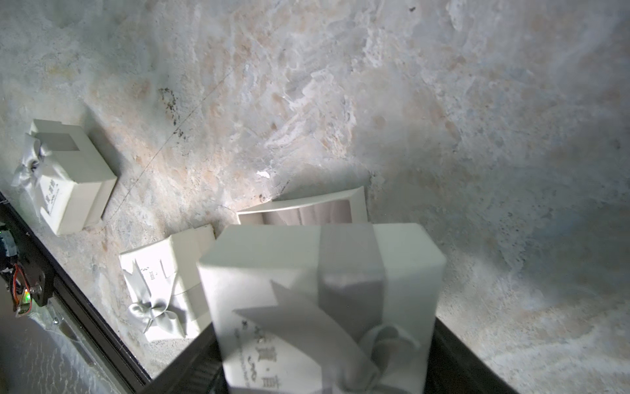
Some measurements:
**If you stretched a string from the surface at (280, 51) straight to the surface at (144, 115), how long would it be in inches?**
5.7 inches

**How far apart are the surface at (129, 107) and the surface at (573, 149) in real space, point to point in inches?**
12.4 inches

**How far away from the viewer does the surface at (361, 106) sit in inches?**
5.2 inches

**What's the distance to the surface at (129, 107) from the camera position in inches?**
8.1 inches

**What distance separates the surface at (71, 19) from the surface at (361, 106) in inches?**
12.0 inches

